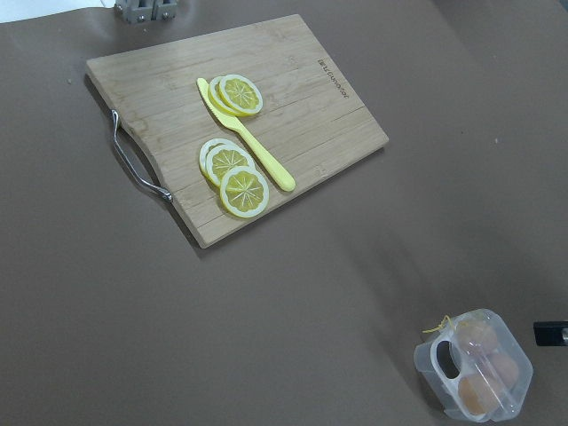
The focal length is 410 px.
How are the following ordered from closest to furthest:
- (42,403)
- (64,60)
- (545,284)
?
(42,403) → (64,60) → (545,284)

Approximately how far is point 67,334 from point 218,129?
26.2 cm

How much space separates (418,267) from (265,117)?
0.281m

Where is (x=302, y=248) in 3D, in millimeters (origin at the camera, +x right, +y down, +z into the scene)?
(21, 38, 486)

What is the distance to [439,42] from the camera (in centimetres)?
79.7

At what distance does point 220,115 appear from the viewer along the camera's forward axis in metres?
0.479

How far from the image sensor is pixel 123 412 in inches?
13.72

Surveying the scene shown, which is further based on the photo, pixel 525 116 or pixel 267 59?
pixel 525 116

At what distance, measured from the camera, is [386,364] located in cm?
47.4

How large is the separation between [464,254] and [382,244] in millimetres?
146

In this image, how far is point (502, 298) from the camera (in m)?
0.599

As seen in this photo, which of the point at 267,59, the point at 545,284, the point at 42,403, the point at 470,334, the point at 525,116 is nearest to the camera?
the point at 42,403

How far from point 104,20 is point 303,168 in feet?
0.965

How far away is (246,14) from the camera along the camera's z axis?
1.957ft

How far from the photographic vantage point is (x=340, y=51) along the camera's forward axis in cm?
65.7

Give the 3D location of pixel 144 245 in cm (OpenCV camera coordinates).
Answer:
(-13.9, 3.0, 40.9)

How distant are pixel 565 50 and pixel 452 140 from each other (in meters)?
0.638

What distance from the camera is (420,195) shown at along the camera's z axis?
60.9 centimetres

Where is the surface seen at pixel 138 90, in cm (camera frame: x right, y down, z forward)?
(-16.0, -13.8, 45.4)

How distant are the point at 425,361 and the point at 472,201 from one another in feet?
0.967

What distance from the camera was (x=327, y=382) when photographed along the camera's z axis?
435 mm

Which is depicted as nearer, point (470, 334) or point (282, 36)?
point (470, 334)

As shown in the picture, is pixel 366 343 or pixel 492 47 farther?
pixel 492 47
